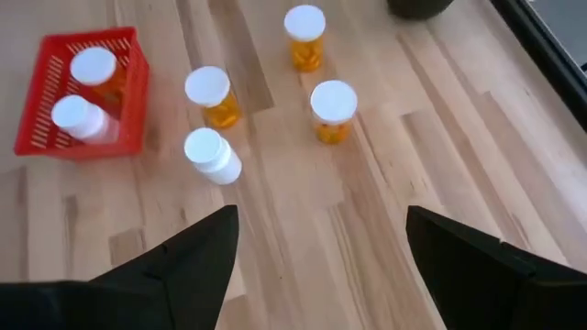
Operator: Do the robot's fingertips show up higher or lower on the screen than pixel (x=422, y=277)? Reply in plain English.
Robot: The robot's fingertips are higher in the photo.
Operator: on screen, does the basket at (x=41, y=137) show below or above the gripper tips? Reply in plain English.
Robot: The basket at (x=41, y=137) appears above the gripper tips in the picture.
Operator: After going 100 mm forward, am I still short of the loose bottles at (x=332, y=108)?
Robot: Yep.
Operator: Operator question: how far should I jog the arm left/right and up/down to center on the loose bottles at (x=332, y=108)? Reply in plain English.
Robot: Approximately 21 mm right and 8 mm up.
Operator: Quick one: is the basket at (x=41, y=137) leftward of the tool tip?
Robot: Yep.
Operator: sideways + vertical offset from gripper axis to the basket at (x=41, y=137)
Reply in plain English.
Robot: The gripper should go 293 mm left and 29 mm down.
